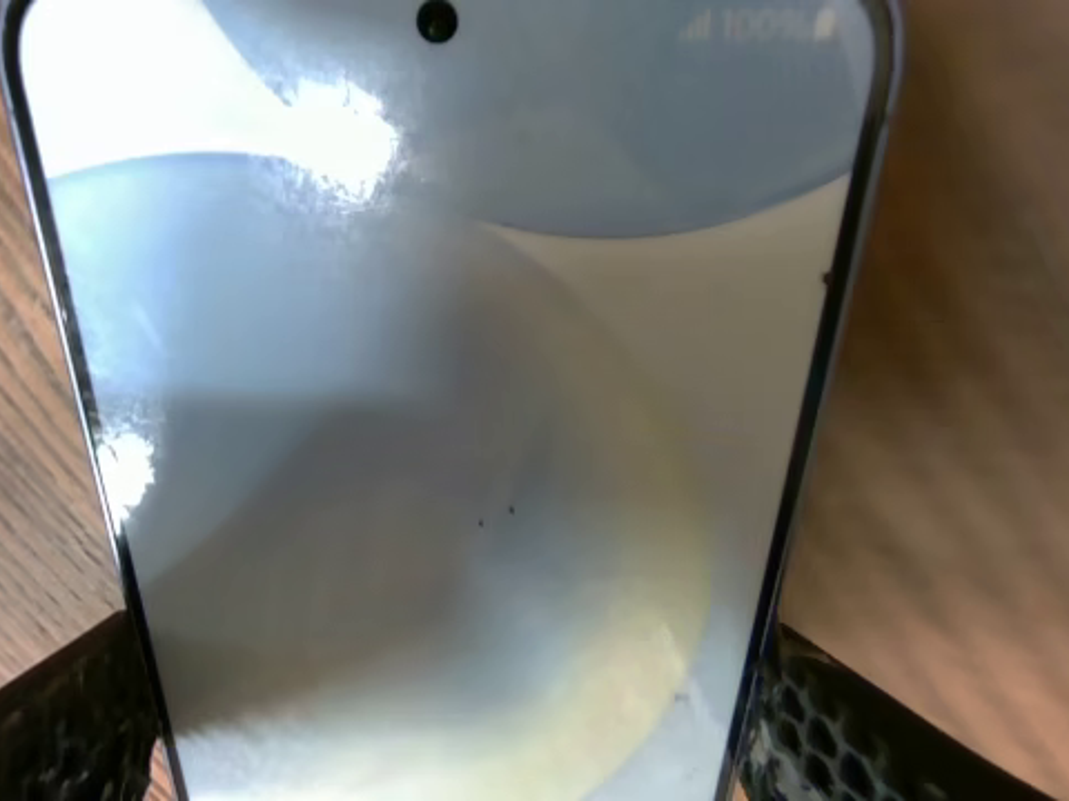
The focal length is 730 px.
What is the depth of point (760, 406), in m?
0.071
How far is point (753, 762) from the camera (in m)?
0.088
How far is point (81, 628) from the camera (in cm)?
12.1
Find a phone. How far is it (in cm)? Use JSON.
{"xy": [448, 232], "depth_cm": 6.7}
